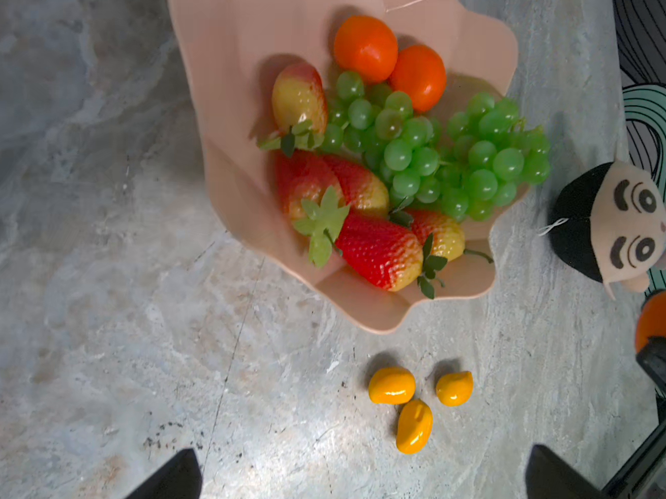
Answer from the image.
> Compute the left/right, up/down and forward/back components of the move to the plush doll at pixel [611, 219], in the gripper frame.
You'd move 24.1 cm right, 2.5 cm down and 25.4 cm forward.
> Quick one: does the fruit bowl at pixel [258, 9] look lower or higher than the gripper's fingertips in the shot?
In the shot, the fruit bowl at pixel [258, 9] appears higher than the gripper's fingertips.
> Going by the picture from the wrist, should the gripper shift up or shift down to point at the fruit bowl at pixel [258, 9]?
Head up to aim at the fruit bowl.
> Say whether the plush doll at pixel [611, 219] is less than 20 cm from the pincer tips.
nope
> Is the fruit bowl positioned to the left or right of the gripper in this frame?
Left.
